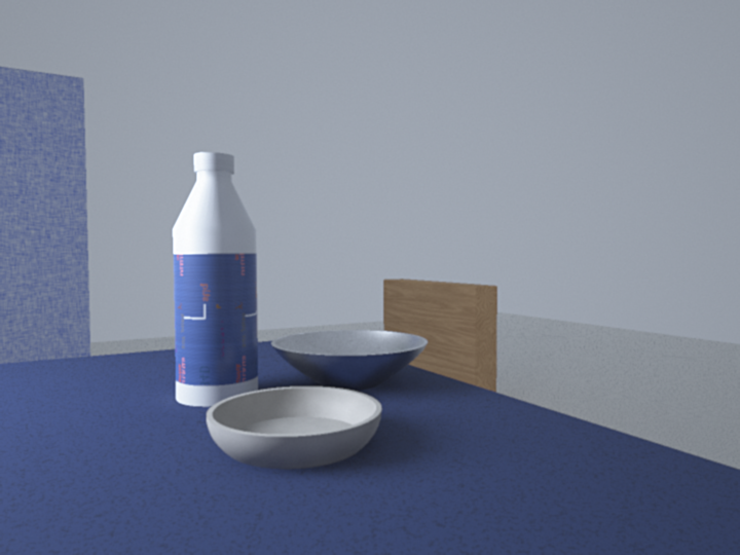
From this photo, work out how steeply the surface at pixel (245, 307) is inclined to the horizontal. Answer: 90 degrees.
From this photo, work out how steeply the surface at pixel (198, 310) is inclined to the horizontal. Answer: 90 degrees.
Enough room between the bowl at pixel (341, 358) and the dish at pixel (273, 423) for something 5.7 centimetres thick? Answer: Nope.
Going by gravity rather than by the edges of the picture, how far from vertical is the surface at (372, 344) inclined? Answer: 46 degrees.
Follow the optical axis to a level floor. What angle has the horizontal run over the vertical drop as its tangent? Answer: 87 degrees.
